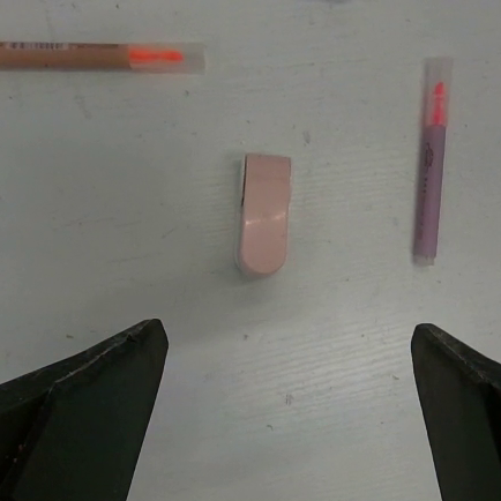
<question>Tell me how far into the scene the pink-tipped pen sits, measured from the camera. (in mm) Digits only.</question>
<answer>262</answer>
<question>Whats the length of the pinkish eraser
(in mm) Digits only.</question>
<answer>63</answer>
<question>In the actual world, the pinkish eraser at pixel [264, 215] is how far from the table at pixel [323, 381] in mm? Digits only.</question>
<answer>108</answer>
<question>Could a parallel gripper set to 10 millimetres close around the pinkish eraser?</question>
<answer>No.</answer>
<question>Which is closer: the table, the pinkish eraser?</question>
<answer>pinkish eraser</answer>
